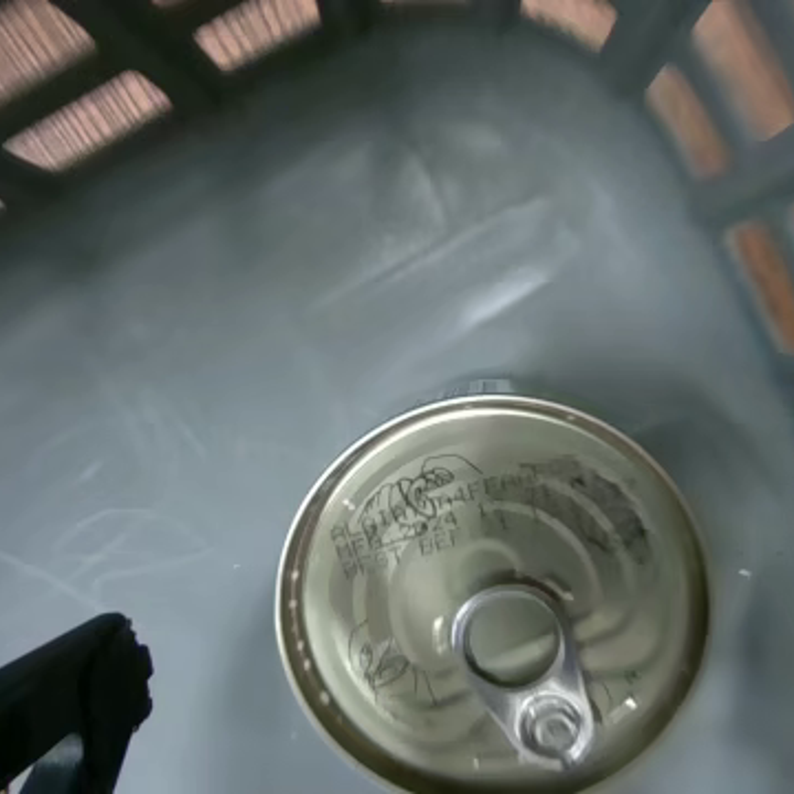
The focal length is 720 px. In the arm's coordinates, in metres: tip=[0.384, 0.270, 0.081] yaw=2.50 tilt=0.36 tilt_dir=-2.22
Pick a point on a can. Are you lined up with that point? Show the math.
Can: pixel (492, 607)
Going straight down, the gripper lands at: (495, 584)
Error right in the picture ≈ -0.001 m
Error up in the picture ≈ -0.004 m
Picture right, in the arm's axes = (cos(yaw), sin(yaw)) = (cos(2.50), sin(2.50)) = (-0.801, 0.598)
Picture up, in the arm's axes = (-sin(yaw), cos(yaw)) = (-0.598, -0.801)
Move = error right × picture right + error up × picture up = -0.001 × (-0.801, 0.598) + (-0.004) × (-0.598, -0.801) = (0.003, 0.003) m
Goal = tip + move = (0.384, 0.270) + (0.003, 0.003) = (0.387, 0.273) m
Length of the move = √(0.003² + 0.003²) = 0.004 m
Lined up (within 0.02 m)? 0.004 < 0.02, so yes
